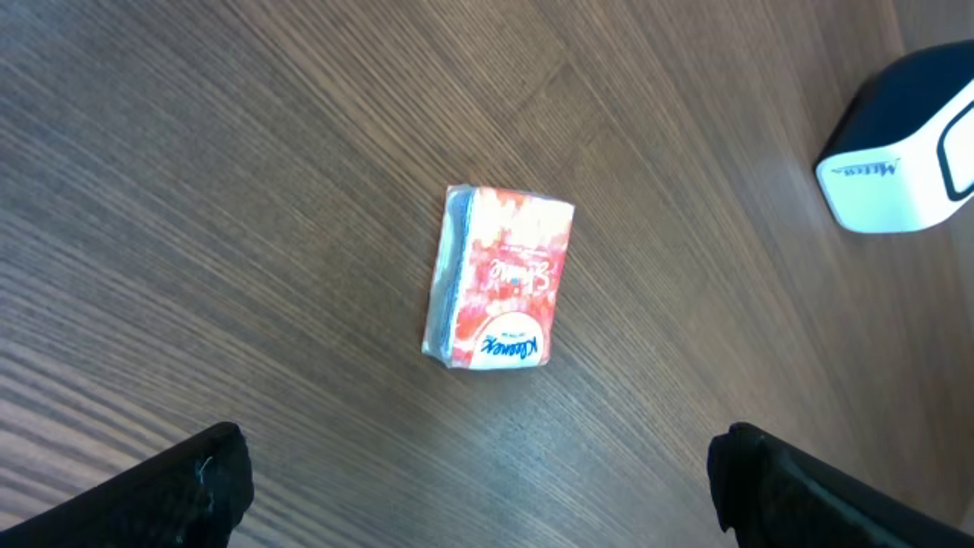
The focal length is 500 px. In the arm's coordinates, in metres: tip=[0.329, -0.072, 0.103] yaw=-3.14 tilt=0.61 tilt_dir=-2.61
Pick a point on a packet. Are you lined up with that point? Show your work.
Packet: pixel (506, 230)
Where the gripper would land if it went straight down: (330, 318)
Offset right in the image ≈ 0.064 m
Offset up in the image ≈ 0.035 m
Image right, in the arm's axes = (cos(yaw), sin(yaw)) = (cos(-3.14), sin(-3.14)) = (-1.000, -0.002)
Image up, in the arm's axes = (-sin(yaw), cos(yaw)) = (0.002, -1.000)
Move = offset right · image right + offset up · image up = 0.064 · (-1.000, -0.002) + 0.035 · (0.002, -1.000) = (-0.064, -0.035) m
Target = tip + move = (0.329, -0.072) + (-0.064, -0.035) = (0.265, -0.107) m
Distance to move = √((-0.064)² + (-0.035)²) = 0.073 m
Lined up (within 0.02 m)? 0.073 ≥ 0.02, so no
